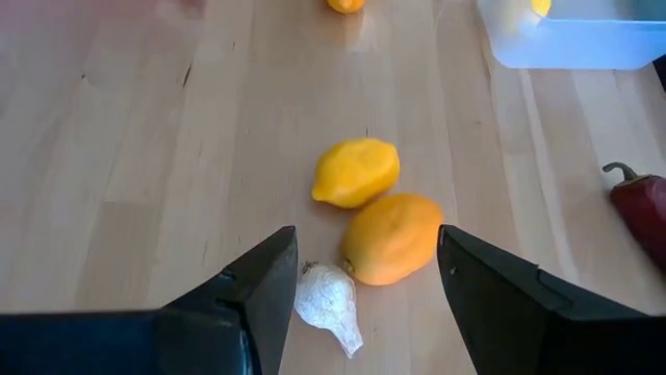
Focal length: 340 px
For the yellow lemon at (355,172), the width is 60 mm.
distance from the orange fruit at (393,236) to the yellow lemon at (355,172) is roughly 53 mm
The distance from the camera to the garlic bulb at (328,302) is 210 mm.
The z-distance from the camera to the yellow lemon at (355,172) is 237 mm.
